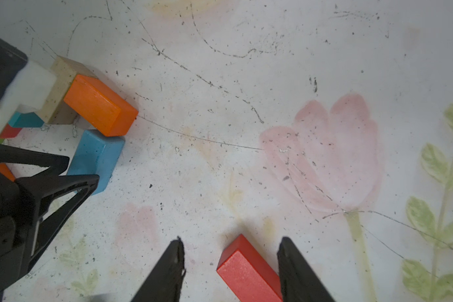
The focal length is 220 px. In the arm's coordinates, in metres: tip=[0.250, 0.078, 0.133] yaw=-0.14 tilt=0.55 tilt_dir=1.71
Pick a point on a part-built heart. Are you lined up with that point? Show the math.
Part-built heart: pixel (100, 106)
Where the gripper would land: (250, 191)
Offset right in the image ≈ -0.141 m
Offset up in the image ≈ 0.075 m
Image right, in the arm's axes = (cos(yaw), sin(yaw)) = (cos(-0.14), sin(-0.14)) = (0.990, -0.140)
Image up, in the arm's axes = (-sin(yaw), cos(yaw)) = (0.140, 0.990)
Move = offset right × image right + offset up × image up = -0.141 × (0.990, -0.140) + 0.075 × (0.140, 0.990) = (-0.129, 0.094) m
Goal = tip + move = (0.250, 0.078) + (-0.129, 0.094) = (0.121, 0.172) m
Distance to move = √((-0.129)² + 0.094²) = 0.160 m
Lined up (within 0.02 m)? 0.160 ≥ 0.02, so no
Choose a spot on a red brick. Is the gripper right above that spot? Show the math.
Red brick: pixel (248, 277)
Where the gripper would land: (250, 191)
Offset right in the image ≈ 0.000 m
Offset up in the image ≈ -0.062 m
Image right, in the arm's axes = (cos(yaw), sin(yaw)) = (cos(-0.14), sin(-0.14)) = (0.990, -0.140)
Image up, in the arm's axes = (-sin(yaw), cos(yaw)) = (0.140, 0.990)
Move = offset right × image right + offset up × image up = 0.000 × (0.990, -0.140) + (-0.062) × (0.140, 0.990) = (-0.009, -0.061) m
Goal = tip + move = (0.250, 0.078) + (-0.009, -0.061) = (0.241, 0.017) m
Distance to move = √((-0.009)² + (-0.061)²) = 0.062 m
Lined up (within 0.02 m)? 0.062 ≥ 0.02, so no
